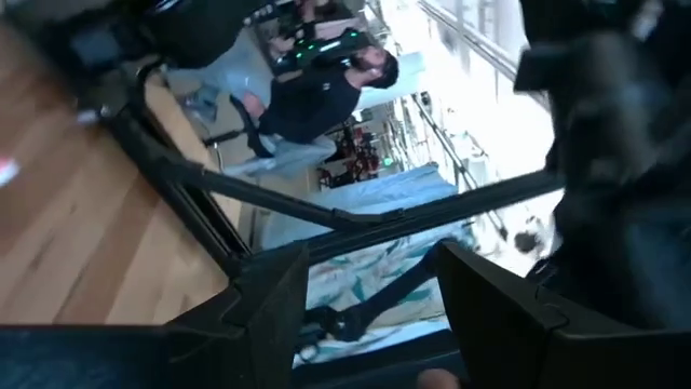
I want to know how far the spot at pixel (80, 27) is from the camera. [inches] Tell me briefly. From the viewpoint of this photo, the spot at pixel (80, 27) is 12.6 inches away.
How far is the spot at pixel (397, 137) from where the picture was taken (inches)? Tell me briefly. The spot at pixel (397, 137) lies at roughly 184.2 inches from the camera.
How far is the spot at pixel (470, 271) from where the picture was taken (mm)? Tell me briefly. In this image, the depth of the spot at pixel (470, 271) is roughly 85 millimeters.
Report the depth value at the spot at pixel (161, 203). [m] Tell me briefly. The estimated depth of the spot at pixel (161, 203) from the camera is 0.439 meters.
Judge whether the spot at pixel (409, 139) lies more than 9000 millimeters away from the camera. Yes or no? no
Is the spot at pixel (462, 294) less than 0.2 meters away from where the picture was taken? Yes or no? yes
